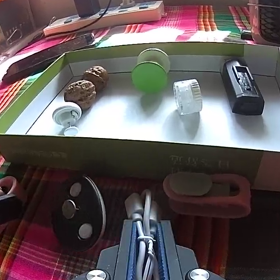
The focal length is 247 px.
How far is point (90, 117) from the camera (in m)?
0.22
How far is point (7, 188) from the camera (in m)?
0.16
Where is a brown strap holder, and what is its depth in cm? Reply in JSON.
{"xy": [207, 196], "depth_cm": 12.6}
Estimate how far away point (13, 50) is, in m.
0.49
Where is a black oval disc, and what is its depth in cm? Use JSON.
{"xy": [79, 214], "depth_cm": 13.4}
